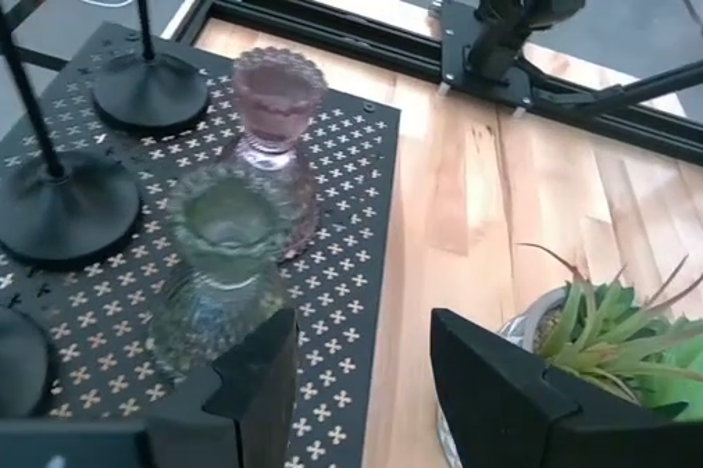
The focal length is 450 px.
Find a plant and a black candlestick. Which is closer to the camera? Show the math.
Plant: at (610, 338), depth ≈ 22.3 cm
Black candlestick: at (150, 89), depth ≈ 26.5 cm
Depths: 22.3 < 26.5
Closer: plant
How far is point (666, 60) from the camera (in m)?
2.726
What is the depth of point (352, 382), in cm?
21.1
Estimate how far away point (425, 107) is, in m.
0.564
